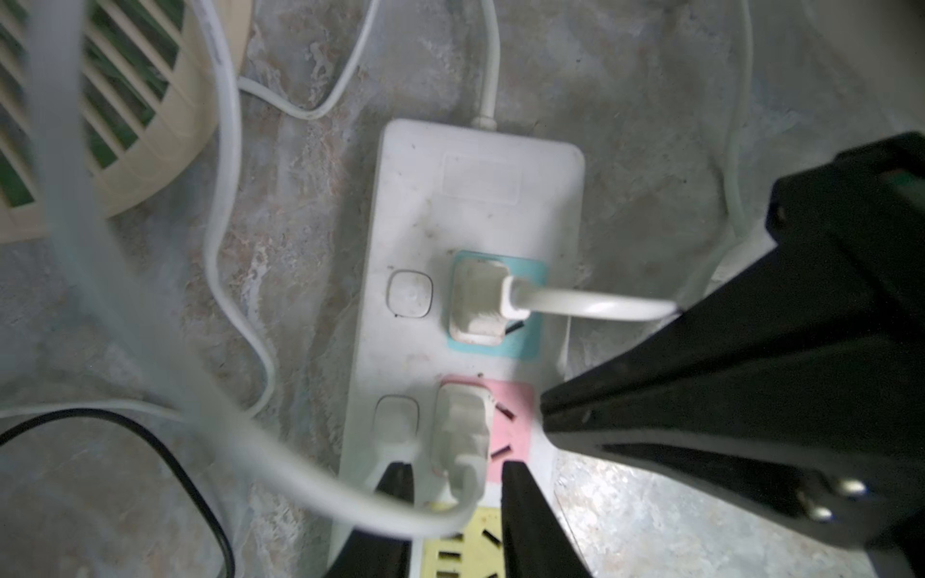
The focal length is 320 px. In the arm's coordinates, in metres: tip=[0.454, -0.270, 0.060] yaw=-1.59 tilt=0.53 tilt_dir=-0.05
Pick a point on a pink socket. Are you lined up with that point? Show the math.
Pink socket: at (515, 430)
Spot straight below the gripper: (458, 475)
Error right in the picture ≈ 0.021 m
Error up in the picture ≈ 0.005 m
Picture right, in the arm's axes = (cos(yaw), sin(yaw)) = (cos(-1.59), sin(-1.59)) = (-0.019, -1.000)
Picture up, in the arm's axes = (-sin(yaw), cos(yaw)) = (1.000, -0.019)
Move = error right * picture right + error up * picture up = 0.021 * (-0.019, -1.000) + 0.005 * (1.000, -0.019) = (0.005, -0.021) m
Goal = tip + move = (0.454, -0.270) + (0.005, -0.021) = (0.459, -0.291) m
Length of the move = sqrt(0.005^2 + (-0.021)^2) = 0.022 m
Lined up (within 0.02 m)? 0.022 >= 0.02, so no
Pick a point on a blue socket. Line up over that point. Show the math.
Blue socket: at (532, 337)
Spot straight below the gripper: (458, 475)
Error right in the picture ≈ 0.027 m
Error up in the picture ≈ 0.037 m
Picture right, in the arm's axes = (cos(yaw), sin(yaw)) = (cos(-1.59), sin(-1.59)) = (-0.019, -1.000)
Picture up, in the arm's axes = (-sin(yaw), cos(yaw)) = (1.000, -0.019)
Move = error right * picture right + error up * picture up = 0.027 * (-0.019, -1.000) + 0.037 * (1.000, -0.019) = (0.036, -0.028) m
Goal = tip + move = (0.454, -0.270) + (0.036, -0.028) = (0.490, -0.298) m
Length of the move = sqrt(0.036^2 + (-0.028)^2) = 0.046 m
Lined up already (within 0.02 m)? 0.046 >= 0.02, so no
